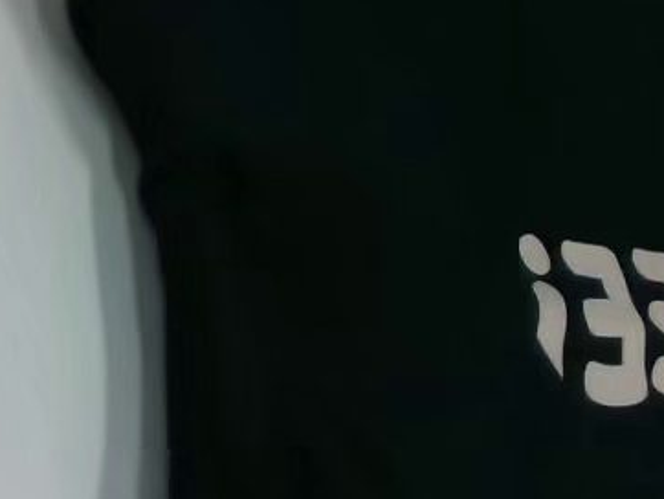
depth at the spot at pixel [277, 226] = 26 cm.
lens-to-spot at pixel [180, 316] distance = 24 cm.
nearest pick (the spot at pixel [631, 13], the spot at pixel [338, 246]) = The spot at pixel [338, 246].
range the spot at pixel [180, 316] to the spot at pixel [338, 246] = 5 cm.
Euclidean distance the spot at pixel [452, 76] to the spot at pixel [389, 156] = 6 cm.
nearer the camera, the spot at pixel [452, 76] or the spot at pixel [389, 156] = The spot at pixel [389, 156].
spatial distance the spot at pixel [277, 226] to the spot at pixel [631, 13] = 24 cm.
